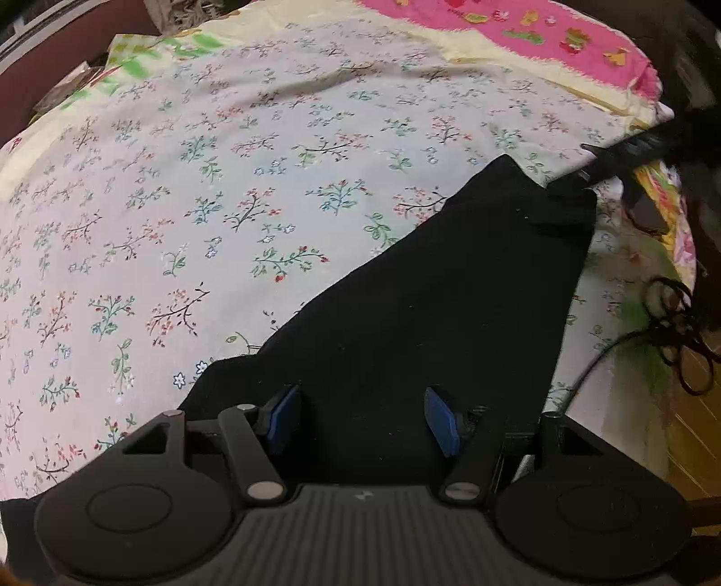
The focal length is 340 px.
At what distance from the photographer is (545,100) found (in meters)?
0.400

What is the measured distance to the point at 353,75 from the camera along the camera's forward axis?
0.387 m

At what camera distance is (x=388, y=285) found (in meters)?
0.214

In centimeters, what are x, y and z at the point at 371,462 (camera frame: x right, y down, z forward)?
(0.5, 7.3, 15.0)

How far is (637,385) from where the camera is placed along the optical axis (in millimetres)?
185

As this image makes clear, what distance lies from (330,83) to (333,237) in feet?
0.915

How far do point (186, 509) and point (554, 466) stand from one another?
0.078 metres

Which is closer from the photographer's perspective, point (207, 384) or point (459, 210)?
point (207, 384)

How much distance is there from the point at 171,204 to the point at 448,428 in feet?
0.994

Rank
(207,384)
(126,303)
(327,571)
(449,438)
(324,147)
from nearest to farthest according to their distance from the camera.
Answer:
(327,571), (449,438), (207,384), (126,303), (324,147)

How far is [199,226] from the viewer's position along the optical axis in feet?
0.844

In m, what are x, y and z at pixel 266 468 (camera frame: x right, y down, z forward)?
(-0.022, 0.036, 0.069)

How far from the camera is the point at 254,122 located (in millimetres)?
329

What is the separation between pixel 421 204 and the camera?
269 millimetres

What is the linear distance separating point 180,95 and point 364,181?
31.0 cm

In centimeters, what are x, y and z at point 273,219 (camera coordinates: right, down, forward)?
(-7.2, -7.3, 26.0)

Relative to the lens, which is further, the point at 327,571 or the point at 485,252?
the point at 485,252

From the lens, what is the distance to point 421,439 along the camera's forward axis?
0.154 metres

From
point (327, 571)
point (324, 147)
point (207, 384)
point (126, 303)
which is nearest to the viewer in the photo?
point (327, 571)

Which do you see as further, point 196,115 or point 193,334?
point 196,115

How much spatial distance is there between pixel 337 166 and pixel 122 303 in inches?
8.86

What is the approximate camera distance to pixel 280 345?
0.619ft

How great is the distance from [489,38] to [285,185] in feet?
2.072
